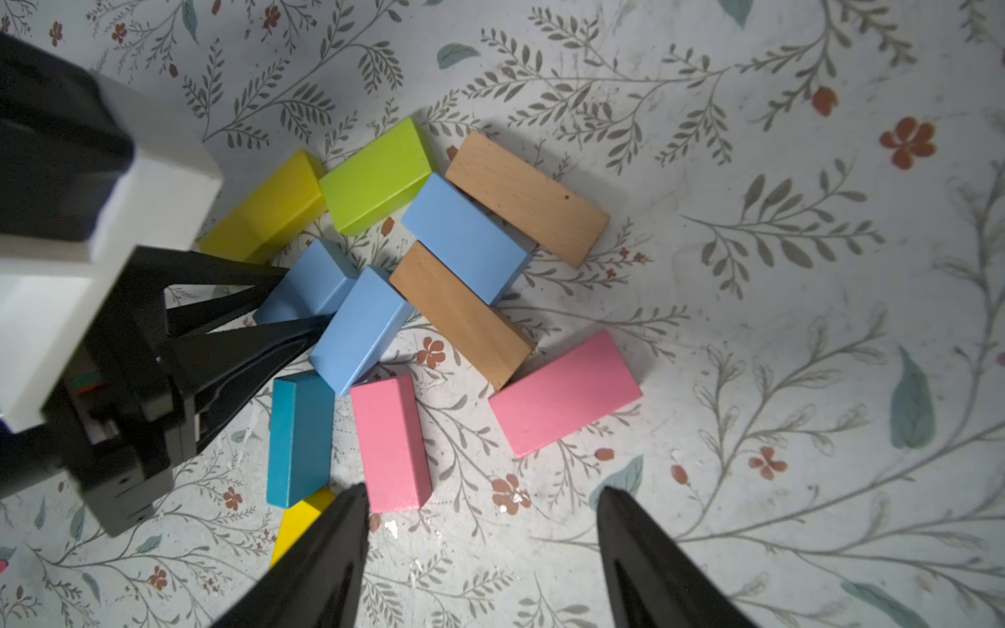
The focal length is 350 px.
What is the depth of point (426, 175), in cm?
17.3
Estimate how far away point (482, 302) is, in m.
0.164
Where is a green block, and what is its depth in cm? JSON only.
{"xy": [375, 184], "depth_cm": 18.0}
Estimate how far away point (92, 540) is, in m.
0.259
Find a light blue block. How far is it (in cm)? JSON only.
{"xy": [371, 315], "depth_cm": 18.0}
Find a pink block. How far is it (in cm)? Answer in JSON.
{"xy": [570, 393], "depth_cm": 15.2}
